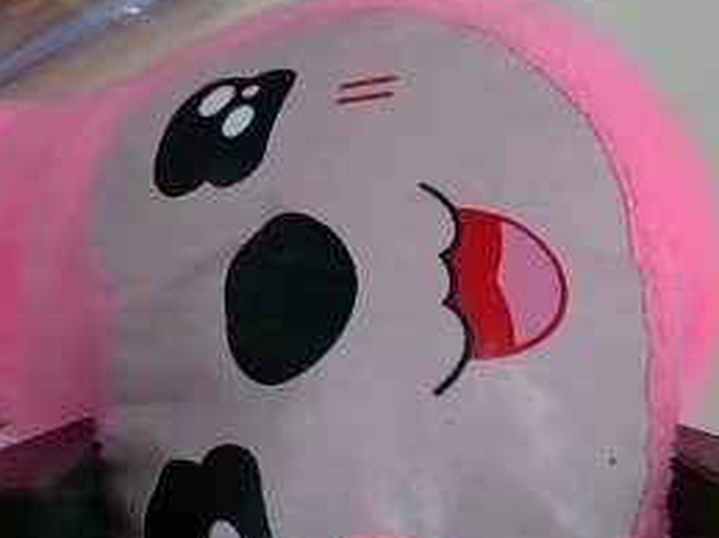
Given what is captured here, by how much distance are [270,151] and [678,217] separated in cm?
3.6

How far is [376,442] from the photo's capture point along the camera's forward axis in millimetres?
80

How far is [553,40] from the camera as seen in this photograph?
0.106 m

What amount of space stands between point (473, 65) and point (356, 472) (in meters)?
0.042

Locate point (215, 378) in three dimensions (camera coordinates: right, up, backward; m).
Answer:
(-0.012, -0.009, -0.087)

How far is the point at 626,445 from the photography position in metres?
0.084

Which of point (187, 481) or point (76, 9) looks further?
point (76, 9)

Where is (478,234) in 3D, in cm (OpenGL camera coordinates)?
(0.9, 0.3, -9.0)

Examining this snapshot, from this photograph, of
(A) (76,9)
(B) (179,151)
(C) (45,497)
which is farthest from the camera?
(A) (76,9)

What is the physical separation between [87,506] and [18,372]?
3.6 cm

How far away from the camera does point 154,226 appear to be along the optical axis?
10.1 cm

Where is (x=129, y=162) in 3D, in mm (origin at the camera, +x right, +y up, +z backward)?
(-23, 10, -108)

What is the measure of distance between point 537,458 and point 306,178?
0.031 m

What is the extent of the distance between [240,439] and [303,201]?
0.022 metres

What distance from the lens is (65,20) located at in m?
0.157

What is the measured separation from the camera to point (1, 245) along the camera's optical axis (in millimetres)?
116

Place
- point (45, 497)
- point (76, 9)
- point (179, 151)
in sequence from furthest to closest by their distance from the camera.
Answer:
1. point (76, 9)
2. point (179, 151)
3. point (45, 497)

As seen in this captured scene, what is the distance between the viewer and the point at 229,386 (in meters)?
0.086

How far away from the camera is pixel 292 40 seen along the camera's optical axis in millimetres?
109

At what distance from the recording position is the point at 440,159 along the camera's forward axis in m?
0.095

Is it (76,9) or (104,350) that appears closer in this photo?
(104,350)

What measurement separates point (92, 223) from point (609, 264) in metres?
0.049
